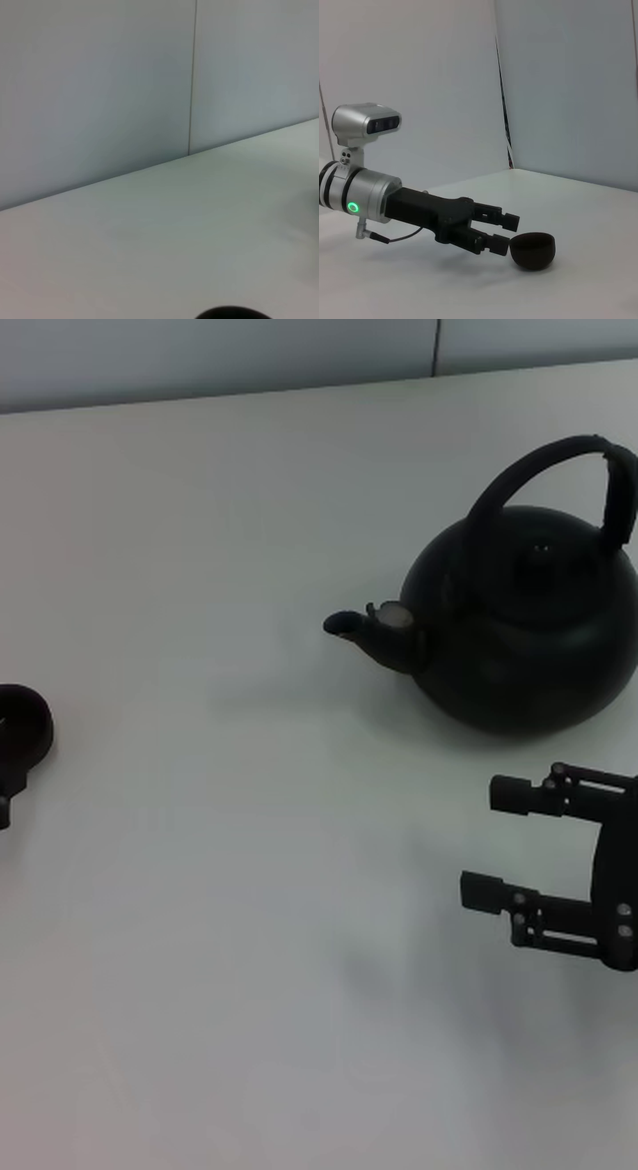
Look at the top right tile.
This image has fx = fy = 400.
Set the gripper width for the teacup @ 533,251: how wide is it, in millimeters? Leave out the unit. 48
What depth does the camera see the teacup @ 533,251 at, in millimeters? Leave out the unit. 425
